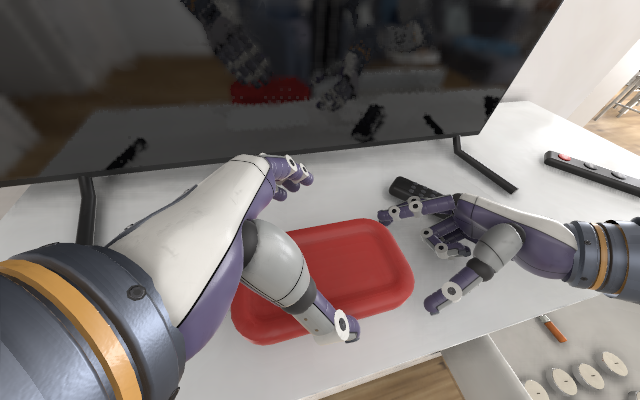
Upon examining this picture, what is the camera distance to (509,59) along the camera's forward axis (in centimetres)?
36.1

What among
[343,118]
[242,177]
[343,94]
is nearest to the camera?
[242,177]

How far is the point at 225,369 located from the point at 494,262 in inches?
10.54

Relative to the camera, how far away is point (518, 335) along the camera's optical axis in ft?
1.47

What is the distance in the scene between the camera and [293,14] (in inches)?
9.82

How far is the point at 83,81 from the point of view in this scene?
24.4 centimetres

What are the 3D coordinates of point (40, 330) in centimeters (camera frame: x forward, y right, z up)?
(4.1, -5.1, -2.4)

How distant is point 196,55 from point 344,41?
0.576 ft

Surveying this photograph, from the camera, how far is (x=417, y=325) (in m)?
0.25

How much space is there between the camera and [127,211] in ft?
1.08

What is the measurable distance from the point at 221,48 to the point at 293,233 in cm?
22.3

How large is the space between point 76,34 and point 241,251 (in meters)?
0.30

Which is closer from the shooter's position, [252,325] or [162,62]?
[252,325]

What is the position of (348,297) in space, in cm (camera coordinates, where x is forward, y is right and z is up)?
(20.1, 2.5, -8.7)

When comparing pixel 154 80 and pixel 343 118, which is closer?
pixel 154 80

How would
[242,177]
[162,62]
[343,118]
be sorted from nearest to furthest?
1. [242,177]
2. [162,62]
3. [343,118]

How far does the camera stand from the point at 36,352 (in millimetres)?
39

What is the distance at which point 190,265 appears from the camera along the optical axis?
0.227ft

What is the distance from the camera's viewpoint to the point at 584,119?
4.704ft

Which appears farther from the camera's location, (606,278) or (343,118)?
(343,118)

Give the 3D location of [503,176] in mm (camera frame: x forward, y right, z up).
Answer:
(438, 357, 46)

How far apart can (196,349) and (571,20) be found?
98.5cm

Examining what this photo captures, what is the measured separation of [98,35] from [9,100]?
0.414 ft
